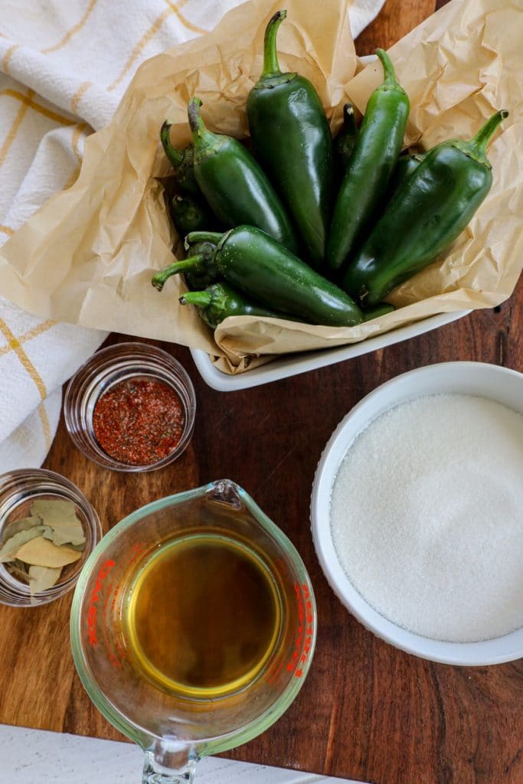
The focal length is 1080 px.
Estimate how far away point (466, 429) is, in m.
0.513
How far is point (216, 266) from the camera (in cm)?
47.8
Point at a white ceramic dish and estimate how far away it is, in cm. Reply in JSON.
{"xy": [313, 357], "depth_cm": 47.5}
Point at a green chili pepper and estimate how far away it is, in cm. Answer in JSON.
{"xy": [292, 142], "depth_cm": 48.1}
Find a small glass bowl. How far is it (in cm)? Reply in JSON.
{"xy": [119, 372], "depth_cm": 55.9}
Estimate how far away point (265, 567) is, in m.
0.514
